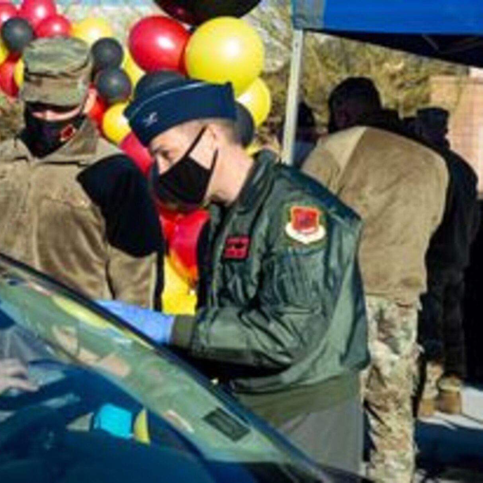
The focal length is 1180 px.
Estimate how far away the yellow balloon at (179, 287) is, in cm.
533.2
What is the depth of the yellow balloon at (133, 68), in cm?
635.5
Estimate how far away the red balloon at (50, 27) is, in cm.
706.2
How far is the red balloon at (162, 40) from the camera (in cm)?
585.5
